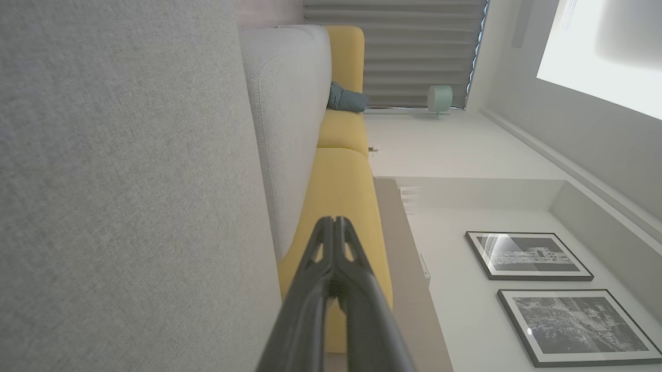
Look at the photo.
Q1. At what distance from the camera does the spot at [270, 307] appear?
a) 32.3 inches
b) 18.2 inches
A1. b

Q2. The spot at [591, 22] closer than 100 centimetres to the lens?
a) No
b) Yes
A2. a

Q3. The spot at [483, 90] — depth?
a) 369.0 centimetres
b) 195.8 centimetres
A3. a

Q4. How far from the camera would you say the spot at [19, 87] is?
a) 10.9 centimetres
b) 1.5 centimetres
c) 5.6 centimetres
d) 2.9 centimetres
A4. a

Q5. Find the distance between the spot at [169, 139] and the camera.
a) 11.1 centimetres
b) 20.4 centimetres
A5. b

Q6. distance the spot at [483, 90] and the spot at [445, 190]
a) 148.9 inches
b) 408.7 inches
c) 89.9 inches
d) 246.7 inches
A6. c

